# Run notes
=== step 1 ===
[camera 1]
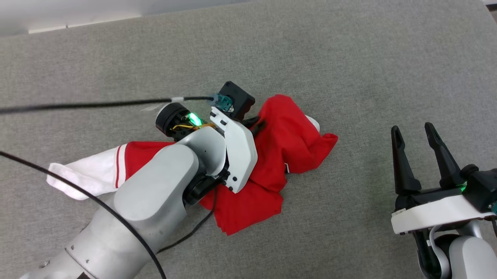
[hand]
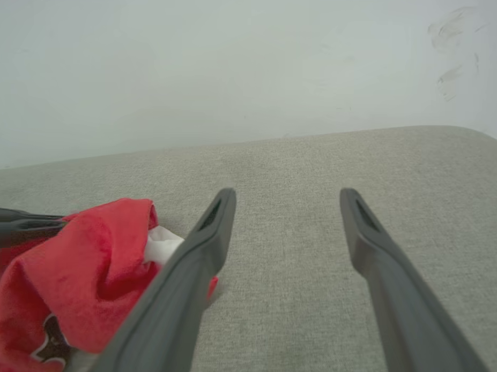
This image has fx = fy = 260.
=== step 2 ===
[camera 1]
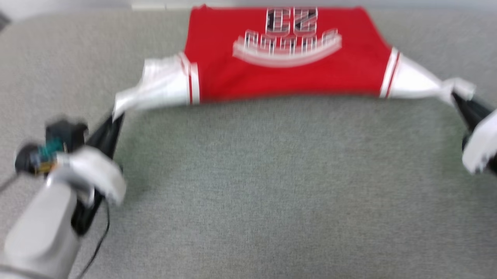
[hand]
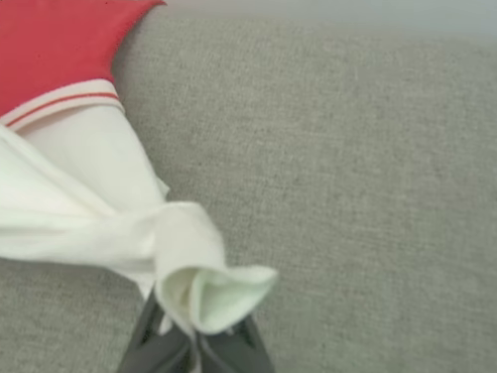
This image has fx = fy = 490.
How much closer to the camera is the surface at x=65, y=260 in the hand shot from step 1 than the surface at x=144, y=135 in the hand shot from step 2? 1.4 in
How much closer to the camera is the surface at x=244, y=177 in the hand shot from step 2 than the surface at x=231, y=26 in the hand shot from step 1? 11.2 in
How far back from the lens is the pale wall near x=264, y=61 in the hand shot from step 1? about 20.0 in
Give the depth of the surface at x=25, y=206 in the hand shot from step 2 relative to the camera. about 5.3 in
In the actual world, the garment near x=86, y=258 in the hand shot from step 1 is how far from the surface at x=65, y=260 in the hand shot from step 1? about 0.4 in
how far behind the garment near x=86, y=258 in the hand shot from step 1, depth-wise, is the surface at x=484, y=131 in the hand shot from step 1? about 14.0 in
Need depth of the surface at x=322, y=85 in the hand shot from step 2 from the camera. about 9.4 in
